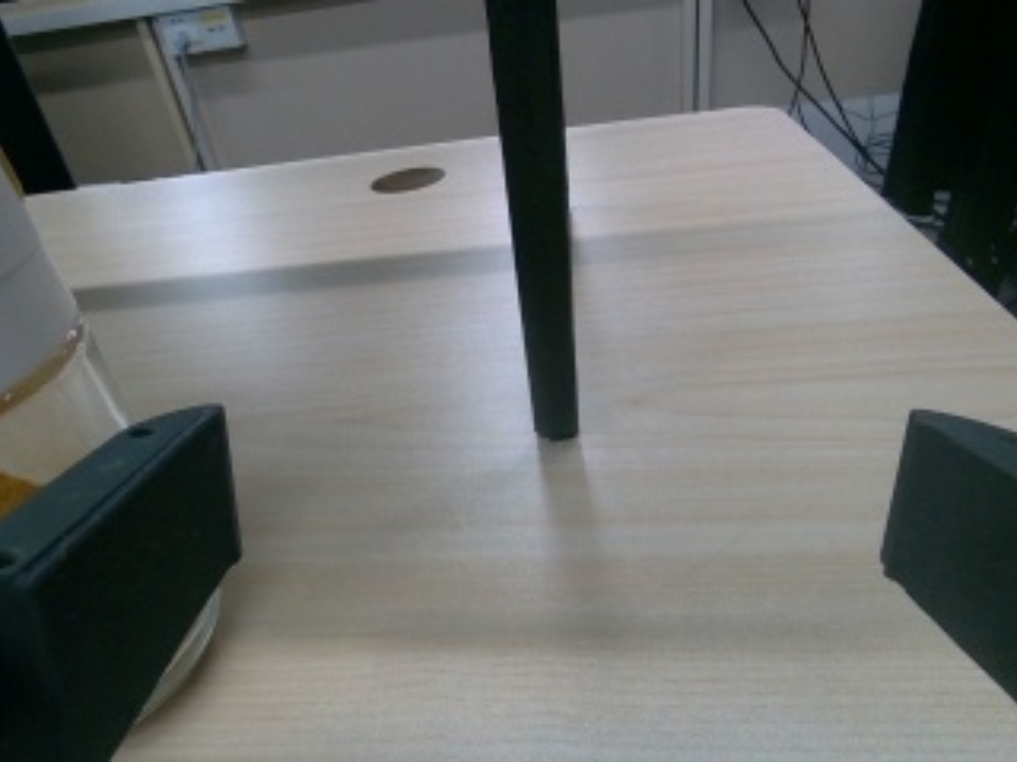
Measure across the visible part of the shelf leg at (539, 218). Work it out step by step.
Physical size ≈ 1.1 cm
Edge pixels: (509, 222), (566, 216)
Apparent size = √((566 - 509)² + (222 - 216)²) = 57 px
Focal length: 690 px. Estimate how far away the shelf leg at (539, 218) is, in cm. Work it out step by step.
Depth = focal length · physical size / apparent size = 690 · 1.1 / 57 = 13.3 cm
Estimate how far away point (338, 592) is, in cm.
14.8
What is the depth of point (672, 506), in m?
0.156
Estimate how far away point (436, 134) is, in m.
1.615
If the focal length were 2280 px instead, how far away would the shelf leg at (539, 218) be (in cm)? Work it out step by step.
Depth = focal length · physical size / apparent size = 2280 · 1.1 / 57 = 44.0 cm
